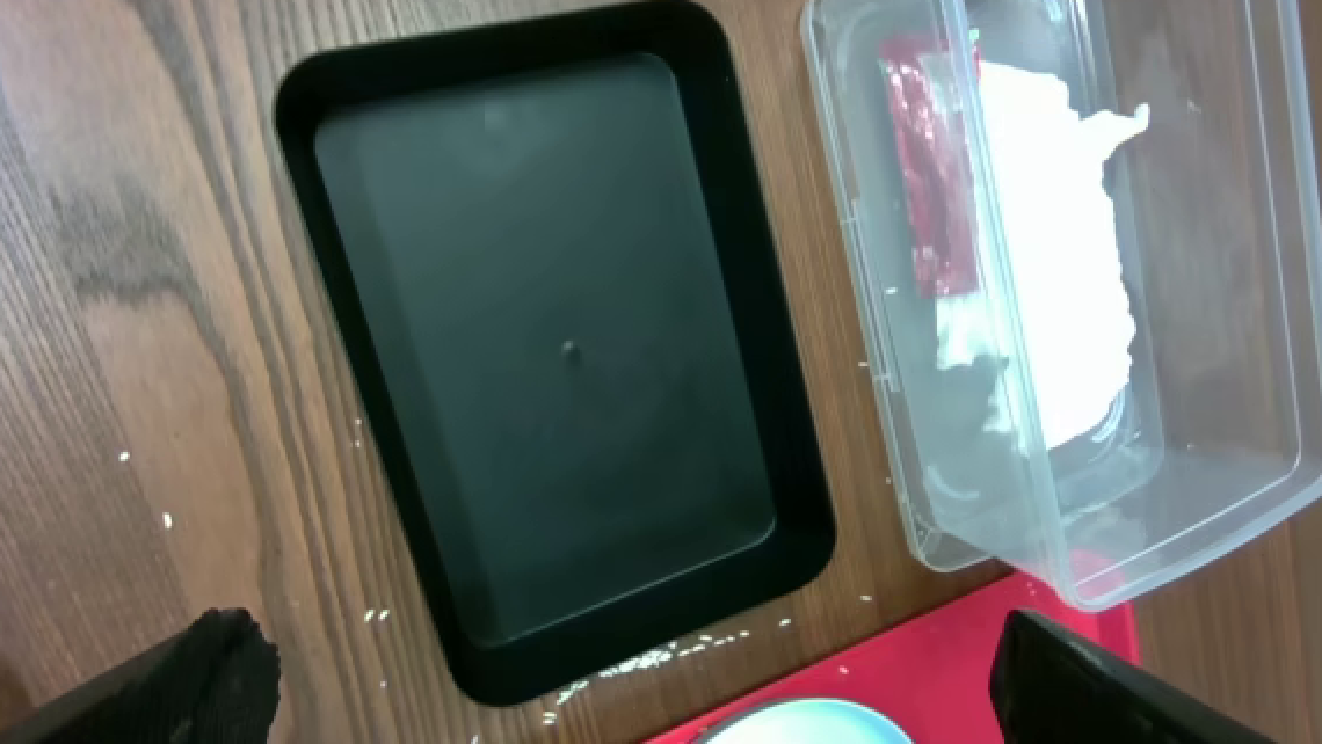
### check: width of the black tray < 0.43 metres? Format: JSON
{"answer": true}

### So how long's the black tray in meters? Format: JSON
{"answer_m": 0.284}

